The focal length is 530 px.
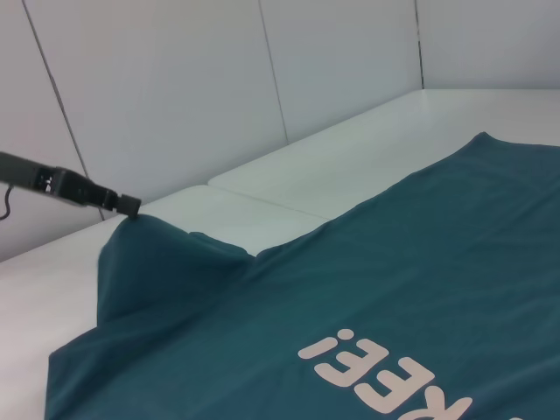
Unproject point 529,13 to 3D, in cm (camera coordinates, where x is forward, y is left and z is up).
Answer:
(96.0, -43.8, 35.6)

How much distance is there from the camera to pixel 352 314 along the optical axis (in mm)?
469

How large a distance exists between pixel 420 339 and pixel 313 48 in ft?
2.450

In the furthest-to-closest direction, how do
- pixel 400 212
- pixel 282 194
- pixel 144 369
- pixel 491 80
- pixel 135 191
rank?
1. pixel 491 80
2. pixel 135 191
3. pixel 282 194
4. pixel 400 212
5. pixel 144 369

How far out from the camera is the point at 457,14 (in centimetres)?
107.5

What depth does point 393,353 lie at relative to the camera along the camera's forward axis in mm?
411

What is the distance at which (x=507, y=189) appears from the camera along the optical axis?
0.633 meters

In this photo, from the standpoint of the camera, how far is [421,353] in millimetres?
405

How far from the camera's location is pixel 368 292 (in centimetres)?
49.6

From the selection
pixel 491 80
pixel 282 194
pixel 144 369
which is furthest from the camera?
pixel 491 80

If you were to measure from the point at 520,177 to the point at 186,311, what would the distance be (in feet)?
1.414

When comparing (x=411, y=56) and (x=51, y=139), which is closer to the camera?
(x=51, y=139)

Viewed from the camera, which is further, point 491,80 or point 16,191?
point 491,80

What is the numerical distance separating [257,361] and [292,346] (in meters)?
0.031

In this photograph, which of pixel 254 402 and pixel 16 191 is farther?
pixel 16 191

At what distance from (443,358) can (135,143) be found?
65.9 centimetres

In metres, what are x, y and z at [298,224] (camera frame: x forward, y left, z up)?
(0.679, -0.017, -0.016)

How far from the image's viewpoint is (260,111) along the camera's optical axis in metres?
1.008

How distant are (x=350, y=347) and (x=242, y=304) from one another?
135mm

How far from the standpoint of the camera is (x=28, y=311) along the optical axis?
2.041 ft

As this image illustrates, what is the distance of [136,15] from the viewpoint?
0.841 meters

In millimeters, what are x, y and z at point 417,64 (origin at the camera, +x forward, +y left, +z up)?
(1196, -297, 331)

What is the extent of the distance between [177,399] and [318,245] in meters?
0.250
